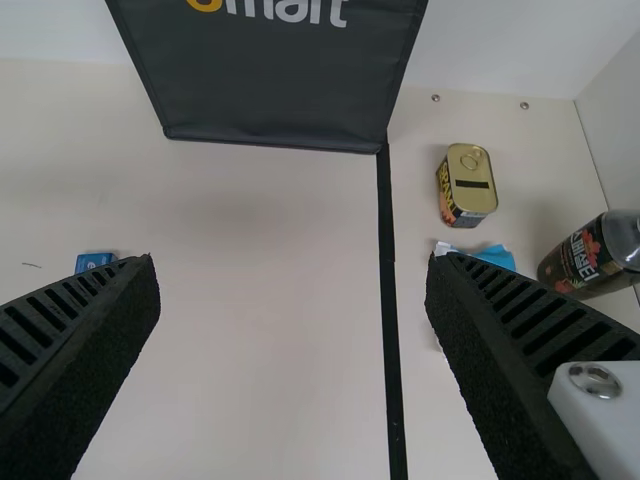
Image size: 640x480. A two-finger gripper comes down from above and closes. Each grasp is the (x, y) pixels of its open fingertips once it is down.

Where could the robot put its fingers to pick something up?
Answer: [[435, 213], [496, 214]]

